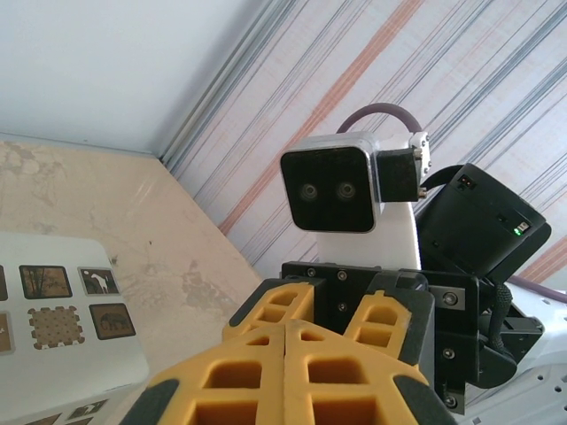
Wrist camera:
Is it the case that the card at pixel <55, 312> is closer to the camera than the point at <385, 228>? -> nope
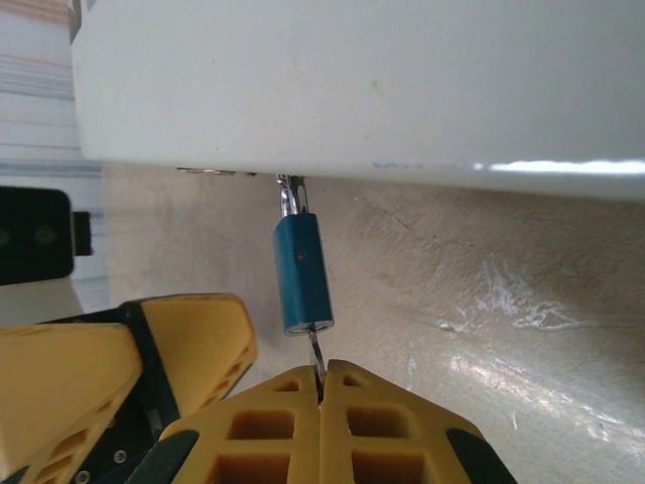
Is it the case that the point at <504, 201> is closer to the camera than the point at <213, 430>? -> nope
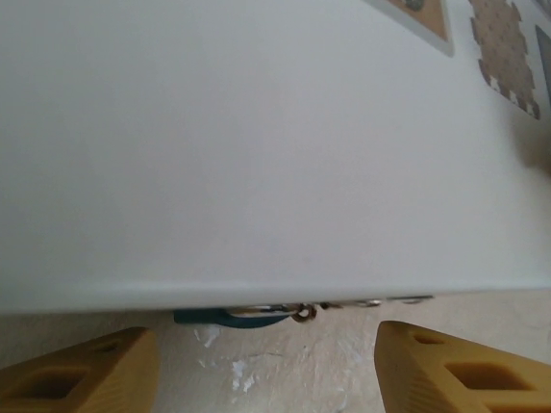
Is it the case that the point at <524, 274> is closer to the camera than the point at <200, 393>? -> yep
